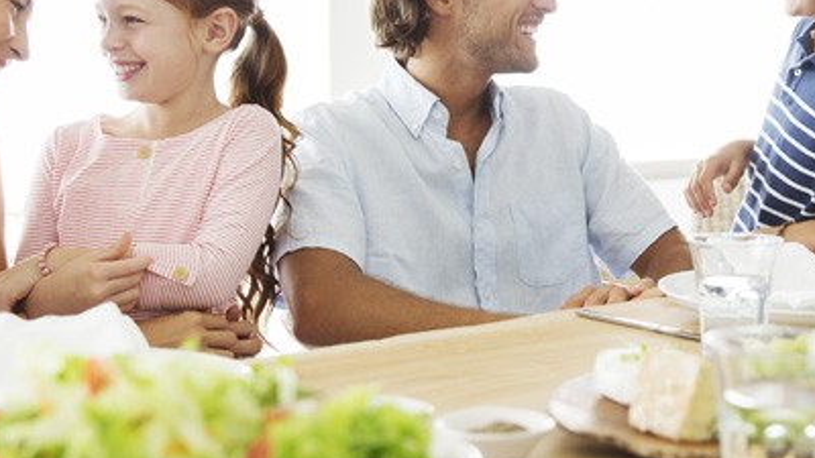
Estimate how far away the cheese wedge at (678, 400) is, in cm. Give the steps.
Edge pixels: (672, 348), (672, 441)
Real span parallel to the image plane: about 7.2 cm
Span in pixels = 441 - 348 = 93 px
Focal length: about 1490 px
Depth = focal length * real span / span in pixels = 1490 * 7.2 / 93 = 115.4 cm
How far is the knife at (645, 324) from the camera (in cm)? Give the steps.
Edge pixels: (575, 312), (699, 336)
Real span parallel to the image plane: about 15.0 cm
Span in pixels = sqrt((699 - 575)^2 + (336 - 312)^2) = 126 px
Depth = focal length * real span / span in pixels = 1490 * 15.0 / 126 = 177.4 cm
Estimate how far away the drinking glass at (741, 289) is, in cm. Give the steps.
Edge pixels: (735, 233), (735, 327)
Real span parallel to the image plane: about 9.2 cm
Span in pixels = 327 - 233 = 94 px
Depth = focal length * real span / span in pixels = 1490 * 9.2 / 94 = 145.8 cm
